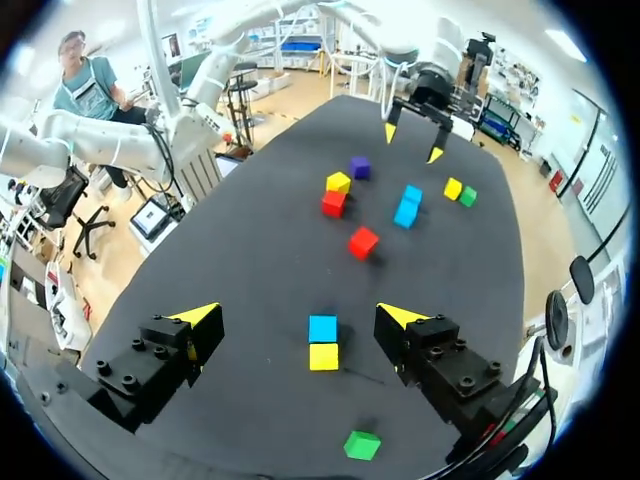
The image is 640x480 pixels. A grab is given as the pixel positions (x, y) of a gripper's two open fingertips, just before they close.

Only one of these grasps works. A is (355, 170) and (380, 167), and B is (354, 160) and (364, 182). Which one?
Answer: B

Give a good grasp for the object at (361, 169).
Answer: [[345, 173], [372, 170]]

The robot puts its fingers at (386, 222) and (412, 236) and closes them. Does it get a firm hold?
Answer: No

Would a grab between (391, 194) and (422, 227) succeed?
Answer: Yes

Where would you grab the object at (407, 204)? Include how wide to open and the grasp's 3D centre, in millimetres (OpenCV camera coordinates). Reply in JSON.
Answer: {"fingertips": [[394, 202], [420, 215]], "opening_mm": 54, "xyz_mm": [180, -43, 347]}

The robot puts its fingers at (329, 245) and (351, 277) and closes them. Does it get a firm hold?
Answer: No

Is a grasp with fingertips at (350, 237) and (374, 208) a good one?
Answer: No

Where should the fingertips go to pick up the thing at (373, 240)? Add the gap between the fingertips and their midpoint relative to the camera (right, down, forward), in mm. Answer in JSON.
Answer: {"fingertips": [[348, 237], [375, 258]], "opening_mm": 52, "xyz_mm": [81, 22, 303]}

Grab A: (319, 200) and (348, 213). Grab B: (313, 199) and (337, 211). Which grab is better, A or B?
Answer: A

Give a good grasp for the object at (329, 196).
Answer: [[318, 202], [348, 212]]

